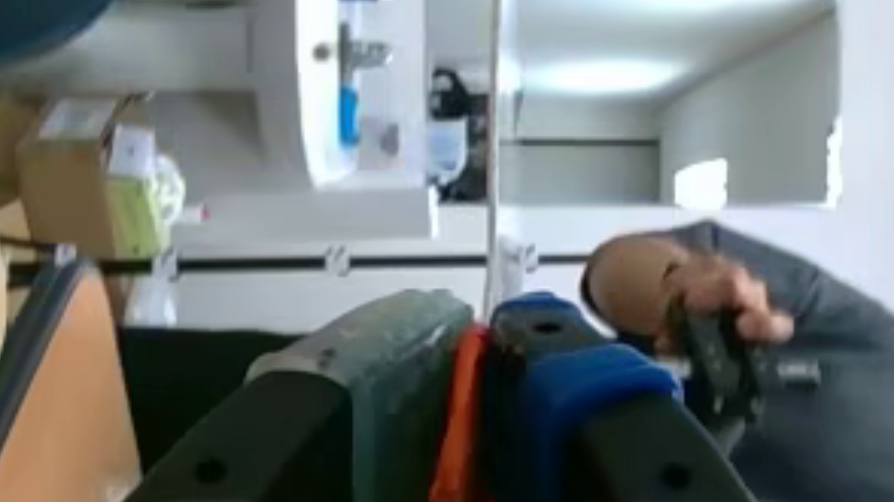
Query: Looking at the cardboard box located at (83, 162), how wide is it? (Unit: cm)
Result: 21 centimetres
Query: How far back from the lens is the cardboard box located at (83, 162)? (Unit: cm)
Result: 198 centimetres
